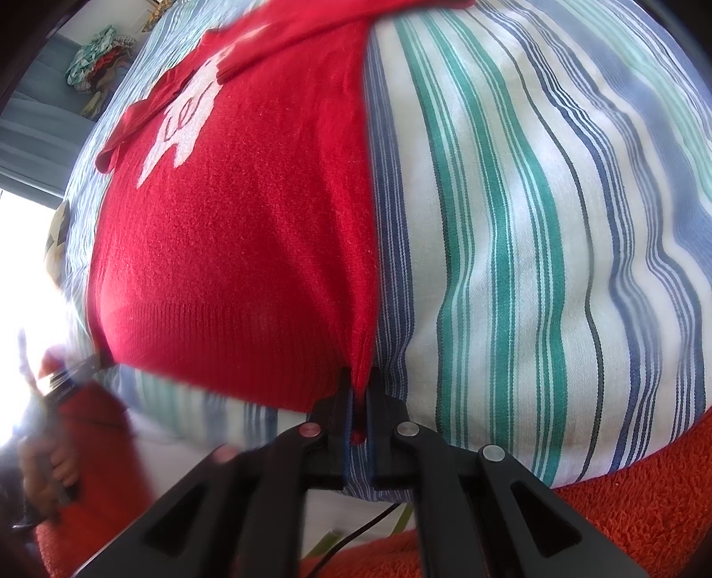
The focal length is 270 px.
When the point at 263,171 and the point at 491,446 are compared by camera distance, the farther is the point at 263,171.
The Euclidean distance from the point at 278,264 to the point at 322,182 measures 41 mm.
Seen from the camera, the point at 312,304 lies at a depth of 114 mm.
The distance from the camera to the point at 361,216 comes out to 105 mm.
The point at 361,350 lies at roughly 103 mm from the camera.
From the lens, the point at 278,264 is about 118 mm away.
